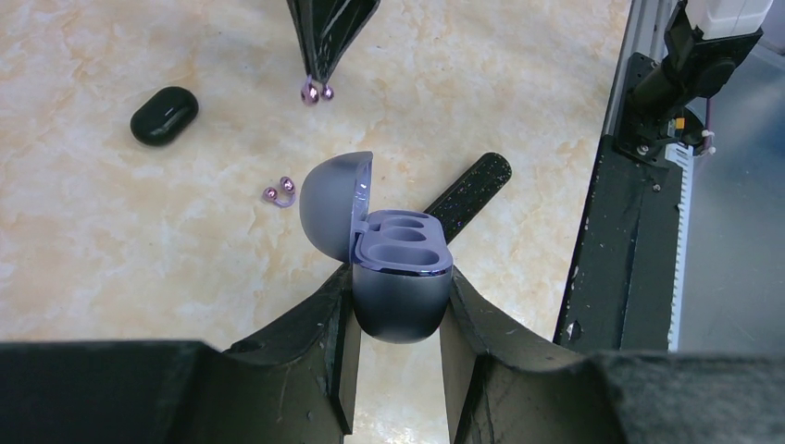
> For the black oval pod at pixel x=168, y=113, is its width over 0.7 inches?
yes
